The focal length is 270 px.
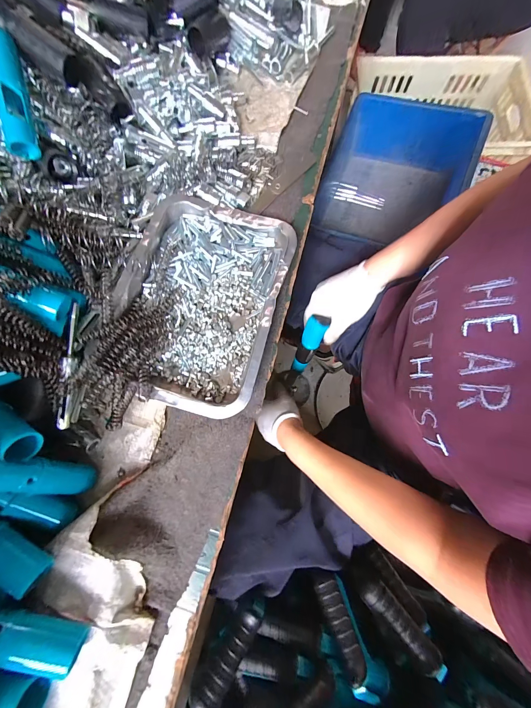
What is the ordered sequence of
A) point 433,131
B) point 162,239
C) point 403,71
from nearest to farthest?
point 162,239
point 433,131
point 403,71

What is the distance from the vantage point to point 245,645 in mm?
324

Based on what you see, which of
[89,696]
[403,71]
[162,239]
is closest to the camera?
[89,696]

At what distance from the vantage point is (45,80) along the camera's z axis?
1.029ft

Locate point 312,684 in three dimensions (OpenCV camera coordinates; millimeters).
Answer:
(56, 395, 317)

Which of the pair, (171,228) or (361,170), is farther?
(361,170)

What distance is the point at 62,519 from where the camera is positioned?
0.266 metres

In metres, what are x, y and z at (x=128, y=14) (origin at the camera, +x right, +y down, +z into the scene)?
(-0.179, -0.445, 0.348)

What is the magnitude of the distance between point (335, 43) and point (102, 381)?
0.629m

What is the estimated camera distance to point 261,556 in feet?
1.124

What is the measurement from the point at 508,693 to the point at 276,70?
910 mm

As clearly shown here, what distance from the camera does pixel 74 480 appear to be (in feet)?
0.875

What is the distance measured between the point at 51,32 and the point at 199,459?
0.515 meters

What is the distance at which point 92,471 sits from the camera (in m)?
0.283

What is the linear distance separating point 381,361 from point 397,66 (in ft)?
3.342

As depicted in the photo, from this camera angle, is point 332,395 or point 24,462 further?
point 332,395

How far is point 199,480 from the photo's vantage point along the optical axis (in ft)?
0.956

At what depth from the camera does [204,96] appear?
0.368 metres

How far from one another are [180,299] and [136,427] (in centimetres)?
15.9

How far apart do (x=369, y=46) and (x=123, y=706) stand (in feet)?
6.227

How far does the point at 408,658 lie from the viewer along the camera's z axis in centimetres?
34.8

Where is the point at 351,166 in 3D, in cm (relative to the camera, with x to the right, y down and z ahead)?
(23.9, -52.3, 74.1)

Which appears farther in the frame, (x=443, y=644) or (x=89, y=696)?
(x=443, y=644)
